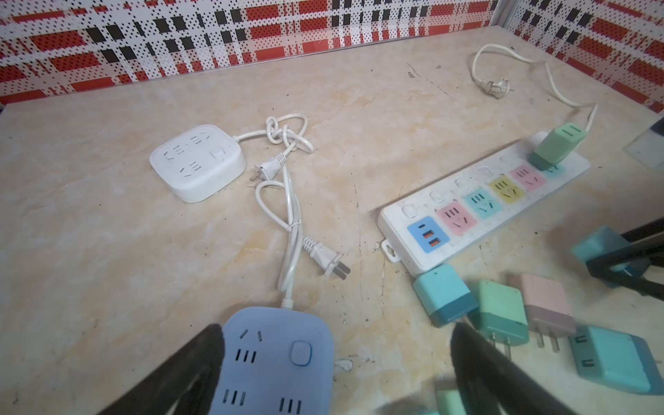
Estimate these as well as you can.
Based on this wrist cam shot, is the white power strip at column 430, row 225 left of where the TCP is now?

no

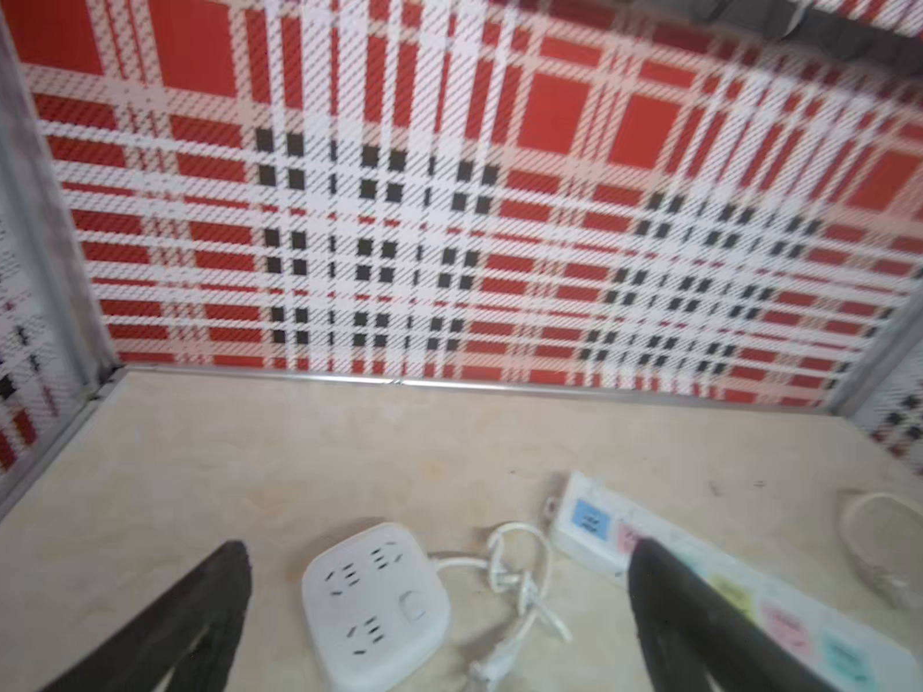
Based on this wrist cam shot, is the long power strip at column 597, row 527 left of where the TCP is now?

no

